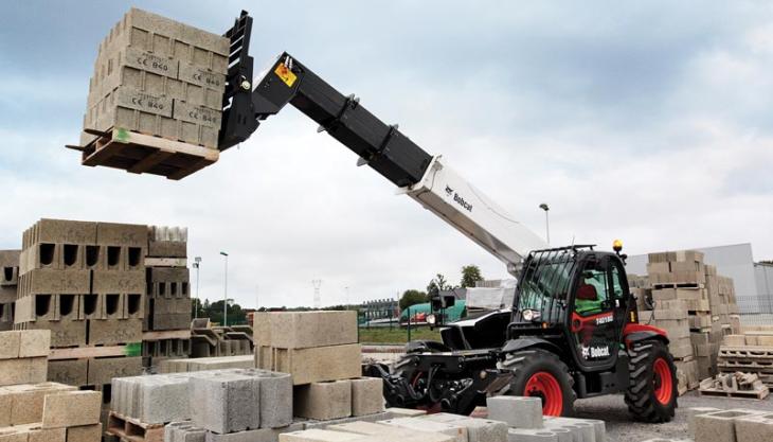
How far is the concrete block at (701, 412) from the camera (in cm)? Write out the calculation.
Opposite edges: (690, 435), (718, 408)
Actual size ≈ 36.5 cm
Size in the image = √((718 − 690)² + (435 − 408)²) = 39 px
Focal length ≈ 640 px
Depth = focal length × actual size ÷ size in the image = 640 × 36.5 ÷ 39 = 599.0 cm
